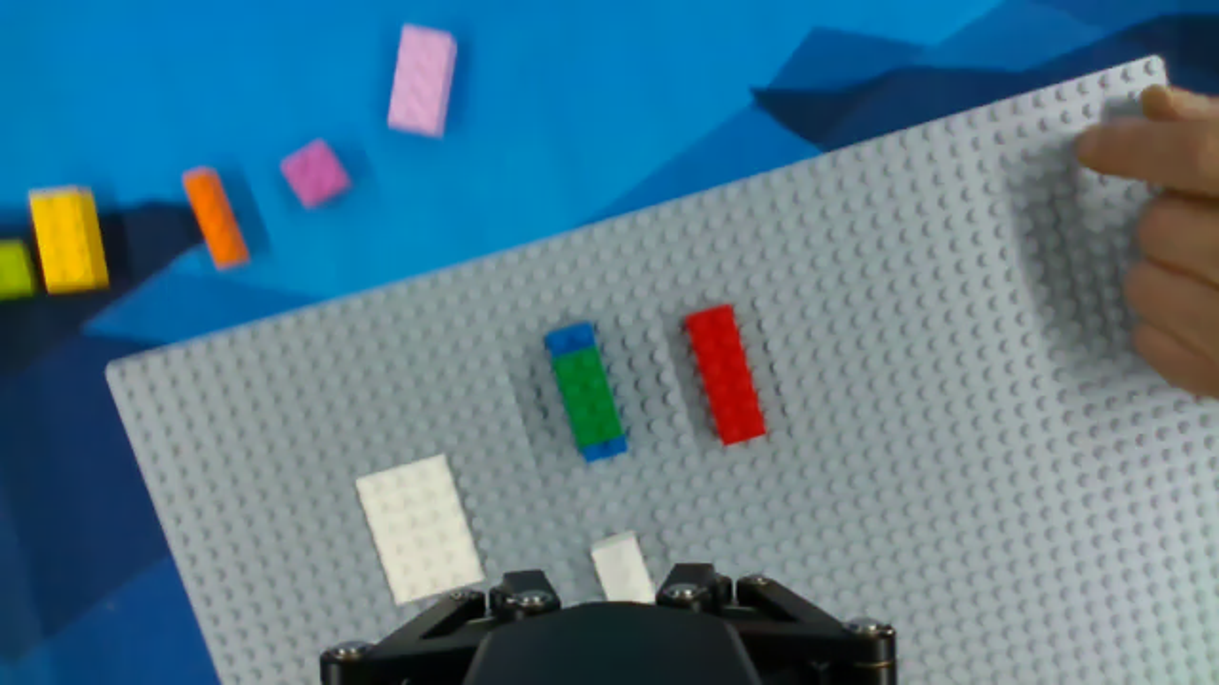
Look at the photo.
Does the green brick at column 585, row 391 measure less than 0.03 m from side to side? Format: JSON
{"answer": true}
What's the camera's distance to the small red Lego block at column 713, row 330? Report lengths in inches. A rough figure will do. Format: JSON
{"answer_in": 12}
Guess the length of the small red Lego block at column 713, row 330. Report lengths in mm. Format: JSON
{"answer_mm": 47}
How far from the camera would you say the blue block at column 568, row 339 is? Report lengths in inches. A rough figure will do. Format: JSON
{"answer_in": 12}
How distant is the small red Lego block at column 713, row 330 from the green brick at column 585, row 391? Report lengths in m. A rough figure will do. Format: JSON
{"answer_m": 0.05}
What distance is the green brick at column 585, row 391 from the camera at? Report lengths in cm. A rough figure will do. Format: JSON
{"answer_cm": 29}
